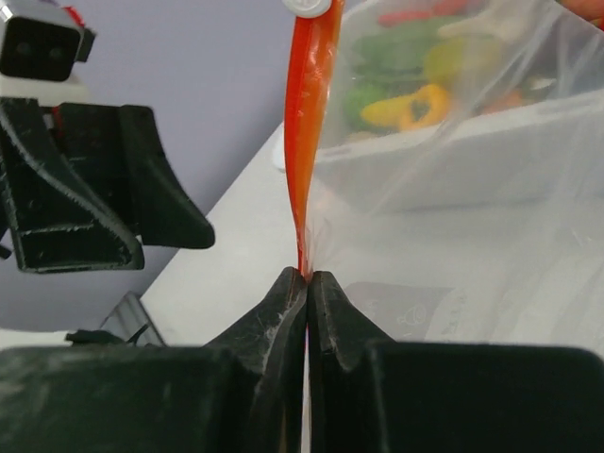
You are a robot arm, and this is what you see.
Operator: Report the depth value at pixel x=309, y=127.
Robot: 12.5 cm
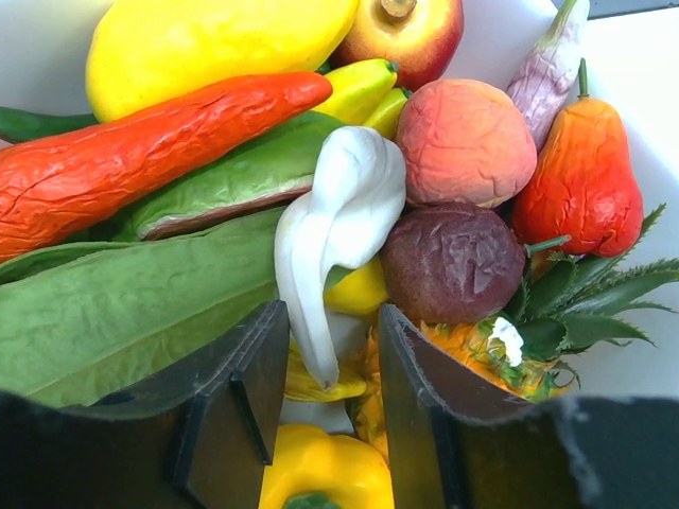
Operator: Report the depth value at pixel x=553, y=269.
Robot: 23.1 cm
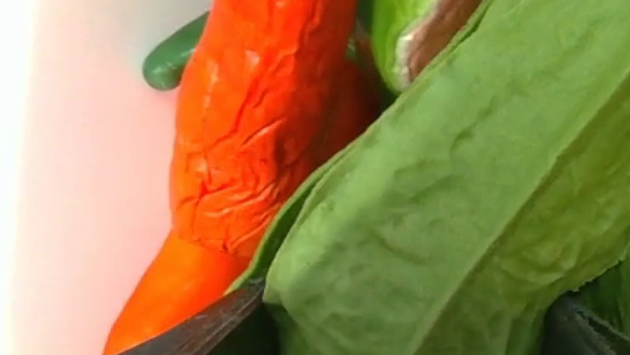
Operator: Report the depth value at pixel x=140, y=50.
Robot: 17.5 cm
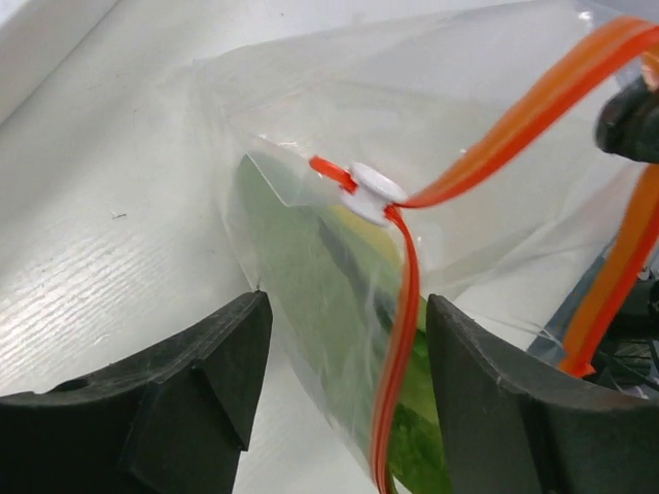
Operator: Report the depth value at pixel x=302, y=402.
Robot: 32.9 cm
